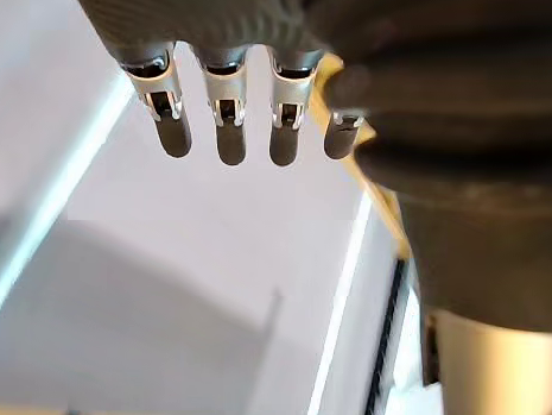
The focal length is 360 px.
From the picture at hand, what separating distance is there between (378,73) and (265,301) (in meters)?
1.004

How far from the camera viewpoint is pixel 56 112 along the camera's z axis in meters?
0.587

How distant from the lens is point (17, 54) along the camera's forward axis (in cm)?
54.0

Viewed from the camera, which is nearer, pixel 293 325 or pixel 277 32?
pixel 277 32

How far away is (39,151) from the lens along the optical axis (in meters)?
0.569

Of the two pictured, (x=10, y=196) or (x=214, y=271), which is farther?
(x=214, y=271)

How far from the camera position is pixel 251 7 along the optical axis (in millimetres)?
62

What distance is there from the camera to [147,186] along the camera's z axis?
28.49 inches

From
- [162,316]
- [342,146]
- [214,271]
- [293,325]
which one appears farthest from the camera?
[293,325]

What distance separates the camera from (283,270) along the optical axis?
1083mm

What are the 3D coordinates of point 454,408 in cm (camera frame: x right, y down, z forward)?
(4.6, 5.2, 9.2)

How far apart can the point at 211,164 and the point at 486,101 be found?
83.6 cm

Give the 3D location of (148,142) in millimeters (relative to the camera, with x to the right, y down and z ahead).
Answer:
(-260, -134, 727)

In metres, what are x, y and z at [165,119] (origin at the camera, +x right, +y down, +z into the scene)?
(-0.045, -0.036, 0.146)

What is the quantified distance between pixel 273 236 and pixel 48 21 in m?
0.706

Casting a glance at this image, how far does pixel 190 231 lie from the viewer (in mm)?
808

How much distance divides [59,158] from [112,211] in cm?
12.6

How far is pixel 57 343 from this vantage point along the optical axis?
0.585m

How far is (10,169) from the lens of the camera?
53.9 centimetres

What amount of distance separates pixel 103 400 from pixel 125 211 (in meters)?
0.348

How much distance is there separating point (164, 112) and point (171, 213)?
65.6 cm

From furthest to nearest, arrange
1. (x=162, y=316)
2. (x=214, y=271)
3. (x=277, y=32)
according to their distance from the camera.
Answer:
(x=214, y=271), (x=162, y=316), (x=277, y=32)

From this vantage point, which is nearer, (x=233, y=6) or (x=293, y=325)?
(x=233, y=6)
